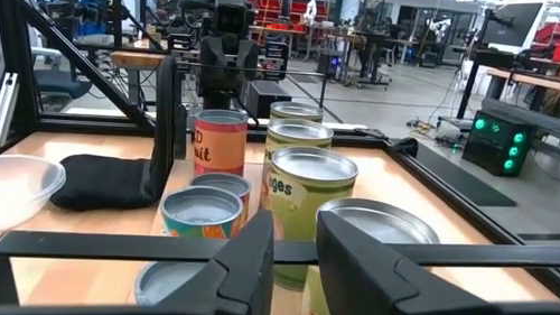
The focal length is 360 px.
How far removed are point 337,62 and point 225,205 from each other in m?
5.52

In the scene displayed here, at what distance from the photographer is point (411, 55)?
5460 millimetres

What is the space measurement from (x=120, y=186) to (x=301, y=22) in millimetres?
5088

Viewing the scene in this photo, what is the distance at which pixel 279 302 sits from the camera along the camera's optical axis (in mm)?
266

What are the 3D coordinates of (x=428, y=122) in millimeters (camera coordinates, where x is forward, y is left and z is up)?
(4415, -1775, 413)

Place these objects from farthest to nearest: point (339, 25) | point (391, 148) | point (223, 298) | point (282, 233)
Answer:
point (339, 25) → point (391, 148) → point (282, 233) → point (223, 298)

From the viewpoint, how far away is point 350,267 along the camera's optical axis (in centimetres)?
7.9

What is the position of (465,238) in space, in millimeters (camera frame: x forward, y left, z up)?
(492, -249, -109)

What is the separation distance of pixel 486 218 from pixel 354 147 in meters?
0.33

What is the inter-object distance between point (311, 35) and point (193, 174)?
511.6 cm

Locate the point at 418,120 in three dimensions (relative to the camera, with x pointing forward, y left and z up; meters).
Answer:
(4.490, -1.683, 0.448)

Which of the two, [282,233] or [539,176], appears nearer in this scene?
[282,233]

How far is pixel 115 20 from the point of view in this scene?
209.9 cm

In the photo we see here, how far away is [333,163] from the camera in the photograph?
0.30 meters

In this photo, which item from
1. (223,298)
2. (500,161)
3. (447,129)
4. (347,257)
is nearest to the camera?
(223,298)

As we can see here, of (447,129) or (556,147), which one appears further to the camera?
(447,129)

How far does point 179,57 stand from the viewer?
1.800 feet

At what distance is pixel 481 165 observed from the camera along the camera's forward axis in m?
3.57

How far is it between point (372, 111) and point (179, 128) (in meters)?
4.37

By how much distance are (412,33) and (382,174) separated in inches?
206.19

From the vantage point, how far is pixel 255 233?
0.09m

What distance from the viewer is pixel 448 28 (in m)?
5.14

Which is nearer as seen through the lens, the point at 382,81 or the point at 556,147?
the point at 556,147
